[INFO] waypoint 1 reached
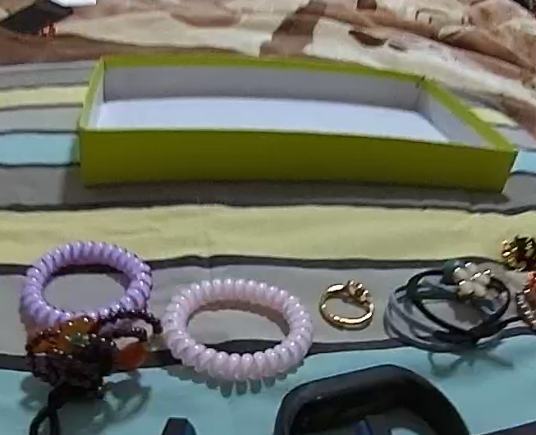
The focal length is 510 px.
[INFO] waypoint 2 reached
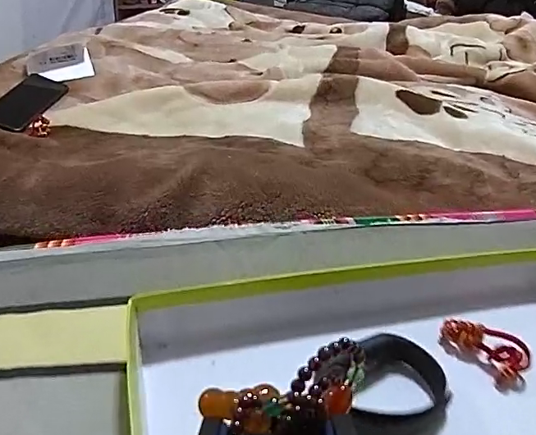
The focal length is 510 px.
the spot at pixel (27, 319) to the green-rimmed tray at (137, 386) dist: 4.3 inches
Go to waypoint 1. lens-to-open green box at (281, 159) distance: 11.1 inches
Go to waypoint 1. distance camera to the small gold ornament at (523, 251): 10.0 inches
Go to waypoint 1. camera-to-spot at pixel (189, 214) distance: 9.8 inches
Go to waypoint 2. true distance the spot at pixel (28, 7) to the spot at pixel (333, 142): 65.7 inches
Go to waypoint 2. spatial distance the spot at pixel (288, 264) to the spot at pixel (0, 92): 25.6 inches
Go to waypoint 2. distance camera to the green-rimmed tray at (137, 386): 7.8 inches
